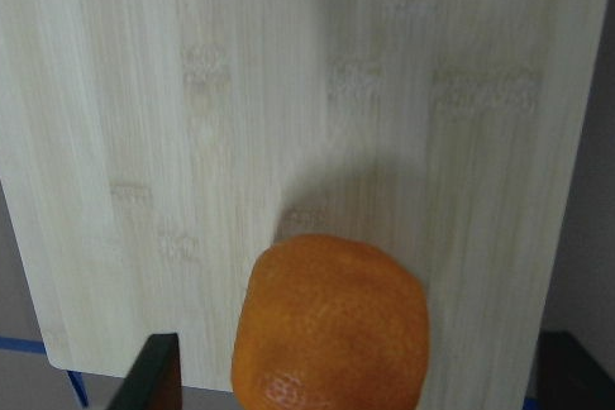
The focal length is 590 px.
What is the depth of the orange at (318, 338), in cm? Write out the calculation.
Physical span ≈ 6.9 cm
Opposite edges: (239, 322), (426, 360)
Span in the image = sqrt((426 - 239)^2 + (360 - 322)^2) = 191 px
Distance from the camera = focal length * physical span / span in the image = 590 * 6.9 / 191 = 21.3 cm
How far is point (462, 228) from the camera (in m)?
0.237
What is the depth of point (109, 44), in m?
0.225
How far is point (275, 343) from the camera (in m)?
0.200
